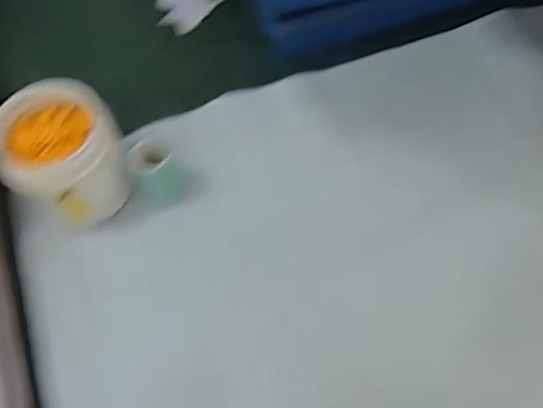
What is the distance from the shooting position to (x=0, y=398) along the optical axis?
41.7cm

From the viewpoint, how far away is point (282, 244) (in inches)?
19.60

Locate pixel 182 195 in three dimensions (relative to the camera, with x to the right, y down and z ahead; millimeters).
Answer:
(-84, -9, 515)

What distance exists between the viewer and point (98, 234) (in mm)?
499

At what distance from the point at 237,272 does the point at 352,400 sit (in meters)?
0.145

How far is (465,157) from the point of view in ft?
1.693

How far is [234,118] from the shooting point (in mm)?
543

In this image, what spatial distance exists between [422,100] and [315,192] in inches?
5.82

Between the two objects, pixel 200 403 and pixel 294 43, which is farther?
pixel 294 43

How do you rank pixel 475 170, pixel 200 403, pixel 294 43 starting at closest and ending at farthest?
pixel 200 403 → pixel 475 170 → pixel 294 43

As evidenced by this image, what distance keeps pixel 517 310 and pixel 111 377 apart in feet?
1.143

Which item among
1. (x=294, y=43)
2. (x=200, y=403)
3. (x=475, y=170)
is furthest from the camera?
(x=294, y=43)

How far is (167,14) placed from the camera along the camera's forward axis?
63.9cm

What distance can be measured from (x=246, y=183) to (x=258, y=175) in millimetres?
14

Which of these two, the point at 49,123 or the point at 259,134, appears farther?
the point at 259,134

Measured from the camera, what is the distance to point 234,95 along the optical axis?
0.555 meters

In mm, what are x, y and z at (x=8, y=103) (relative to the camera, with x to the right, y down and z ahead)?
(-220, -84, 453)

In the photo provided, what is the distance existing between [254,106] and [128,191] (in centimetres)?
15.1

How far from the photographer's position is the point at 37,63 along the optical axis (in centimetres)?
59.8

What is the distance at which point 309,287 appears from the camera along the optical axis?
0.486m

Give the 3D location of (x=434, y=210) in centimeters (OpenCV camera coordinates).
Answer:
(15.2, 0.5, 50.3)

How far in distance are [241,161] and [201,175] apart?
41 millimetres
